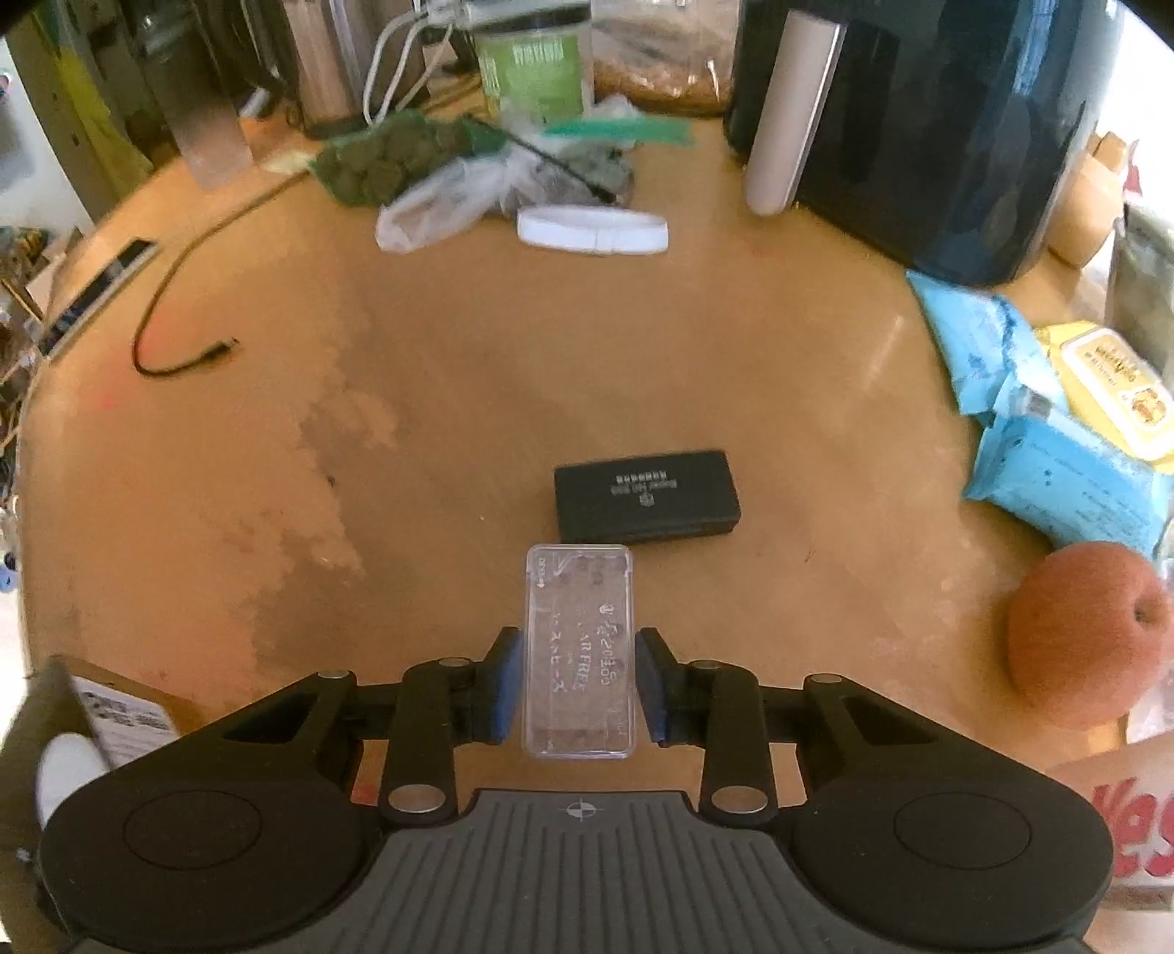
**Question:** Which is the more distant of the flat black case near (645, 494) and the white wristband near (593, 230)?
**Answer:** The white wristband

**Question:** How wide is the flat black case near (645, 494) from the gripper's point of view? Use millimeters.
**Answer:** About 34 mm

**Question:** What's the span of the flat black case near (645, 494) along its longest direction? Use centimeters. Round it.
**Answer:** About 7 cm

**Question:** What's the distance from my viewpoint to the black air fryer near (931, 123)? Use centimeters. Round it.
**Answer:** About 21 cm

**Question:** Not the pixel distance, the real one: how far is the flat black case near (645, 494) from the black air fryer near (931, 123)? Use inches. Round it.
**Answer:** About 11 in

